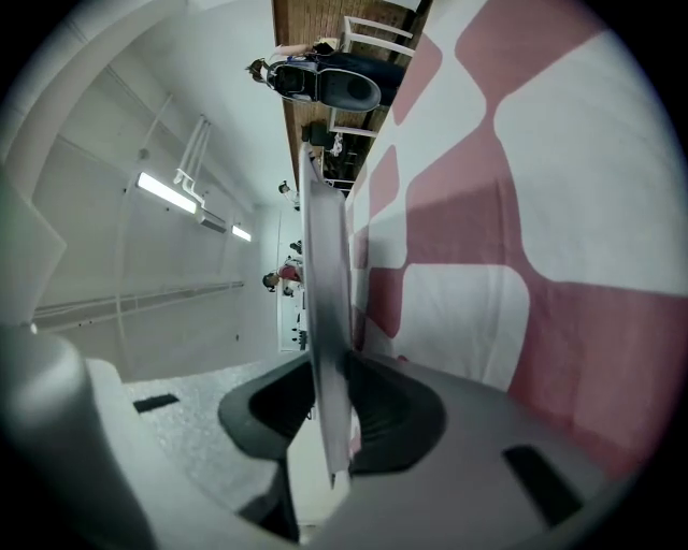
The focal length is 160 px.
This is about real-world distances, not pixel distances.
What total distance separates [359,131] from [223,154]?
2853mm

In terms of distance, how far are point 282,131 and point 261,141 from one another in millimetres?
469

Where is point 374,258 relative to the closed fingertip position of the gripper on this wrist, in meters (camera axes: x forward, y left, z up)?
(0.088, -0.053, 0.074)

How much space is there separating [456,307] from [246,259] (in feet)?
20.285

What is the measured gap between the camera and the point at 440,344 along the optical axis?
8.3 centimetres

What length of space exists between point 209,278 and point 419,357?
4615 mm

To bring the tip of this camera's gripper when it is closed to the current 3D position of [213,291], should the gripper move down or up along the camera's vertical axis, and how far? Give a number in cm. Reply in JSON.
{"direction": "down", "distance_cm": 34.9}

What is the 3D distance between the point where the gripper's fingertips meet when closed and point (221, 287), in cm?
497.6

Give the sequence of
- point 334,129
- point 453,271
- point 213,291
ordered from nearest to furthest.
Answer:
point 453,271, point 334,129, point 213,291

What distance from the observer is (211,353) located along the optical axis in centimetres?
339.5

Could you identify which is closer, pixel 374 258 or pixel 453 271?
pixel 453 271

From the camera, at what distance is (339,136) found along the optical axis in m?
2.075

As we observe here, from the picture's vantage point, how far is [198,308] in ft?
10.024

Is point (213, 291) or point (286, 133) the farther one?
point (213, 291)

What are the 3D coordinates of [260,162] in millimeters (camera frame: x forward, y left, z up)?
(2963, 1668, 2493)

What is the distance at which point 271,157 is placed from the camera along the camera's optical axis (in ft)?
9.322

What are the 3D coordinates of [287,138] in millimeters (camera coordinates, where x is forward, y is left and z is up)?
(2365, 889, 2508)

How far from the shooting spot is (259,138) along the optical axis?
2.264 meters

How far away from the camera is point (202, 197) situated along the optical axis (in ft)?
7.358

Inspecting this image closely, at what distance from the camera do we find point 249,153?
102.52 inches

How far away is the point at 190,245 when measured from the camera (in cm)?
267.9

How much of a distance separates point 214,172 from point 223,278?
9.178 feet

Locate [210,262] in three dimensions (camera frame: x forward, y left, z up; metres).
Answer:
(3.443, 3.140, 0.328)

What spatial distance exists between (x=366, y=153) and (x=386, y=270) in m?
2.991

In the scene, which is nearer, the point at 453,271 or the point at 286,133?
the point at 453,271

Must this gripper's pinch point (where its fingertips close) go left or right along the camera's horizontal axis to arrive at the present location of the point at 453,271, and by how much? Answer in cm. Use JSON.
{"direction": "right", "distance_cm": 7.1}

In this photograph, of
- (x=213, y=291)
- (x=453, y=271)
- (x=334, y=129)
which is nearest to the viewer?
(x=453, y=271)
